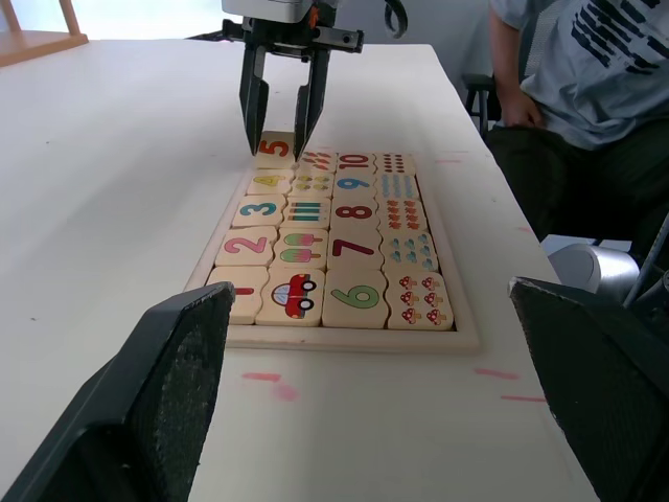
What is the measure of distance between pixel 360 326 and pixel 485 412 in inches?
2.24

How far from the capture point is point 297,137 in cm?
30.4

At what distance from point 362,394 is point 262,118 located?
9.19 inches

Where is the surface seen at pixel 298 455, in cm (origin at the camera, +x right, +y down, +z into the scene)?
(-1.2, 6.5, 13.1)

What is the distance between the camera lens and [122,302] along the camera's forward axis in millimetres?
185

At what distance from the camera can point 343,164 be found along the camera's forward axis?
0.300m

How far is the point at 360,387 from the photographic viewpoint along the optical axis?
15.2cm

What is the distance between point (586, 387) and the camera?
2.88 inches

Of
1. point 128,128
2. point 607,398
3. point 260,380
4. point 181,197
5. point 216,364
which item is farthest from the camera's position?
point 128,128

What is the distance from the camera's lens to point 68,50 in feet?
2.187

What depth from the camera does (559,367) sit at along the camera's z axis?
8.2 centimetres

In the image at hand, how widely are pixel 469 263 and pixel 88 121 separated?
36.9 cm

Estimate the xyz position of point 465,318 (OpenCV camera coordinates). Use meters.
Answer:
(0.057, 0.029, 0.180)

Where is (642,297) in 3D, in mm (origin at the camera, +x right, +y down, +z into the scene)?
(242, 36, 320)

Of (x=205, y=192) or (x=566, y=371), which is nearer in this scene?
(x=566, y=371)

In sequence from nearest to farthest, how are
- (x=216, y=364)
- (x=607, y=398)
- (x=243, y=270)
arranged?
(x=607, y=398), (x=216, y=364), (x=243, y=270)

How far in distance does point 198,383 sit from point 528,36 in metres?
1.136

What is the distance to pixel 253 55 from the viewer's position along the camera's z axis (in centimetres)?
28.6

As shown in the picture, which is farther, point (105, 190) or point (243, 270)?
point (105, 190)

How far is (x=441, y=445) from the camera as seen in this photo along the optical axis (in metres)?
0.134

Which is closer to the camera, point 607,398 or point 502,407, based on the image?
point 607,398

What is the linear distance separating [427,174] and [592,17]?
0.781 metres

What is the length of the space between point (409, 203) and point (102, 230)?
0.596 ft
